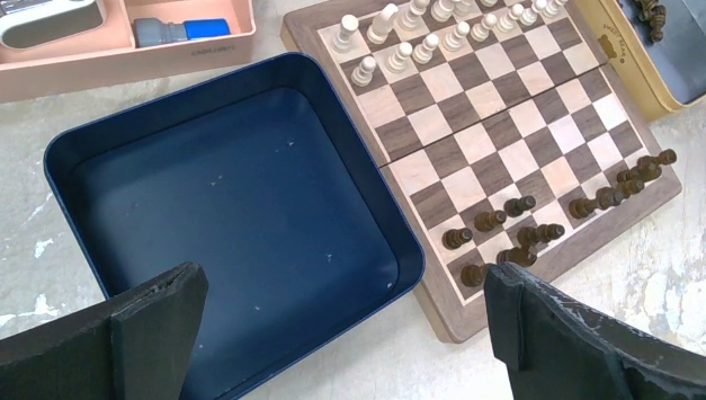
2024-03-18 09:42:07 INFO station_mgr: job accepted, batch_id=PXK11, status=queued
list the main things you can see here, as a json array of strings ["dark blue tray", "chessboard", "light chess pieces", "dark chess pieces", "pink container", "blue and grey object", "yellow-rimmed container", "black gripper fingers"]
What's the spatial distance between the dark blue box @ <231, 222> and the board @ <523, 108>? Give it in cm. My estimate is 26 cm.
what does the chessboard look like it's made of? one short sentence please it looks like it's made of wood.
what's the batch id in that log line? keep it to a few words it's PXK11
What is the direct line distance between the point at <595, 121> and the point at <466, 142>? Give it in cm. It comes to 14 cm.
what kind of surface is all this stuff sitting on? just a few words a pale, worn, mottled surface
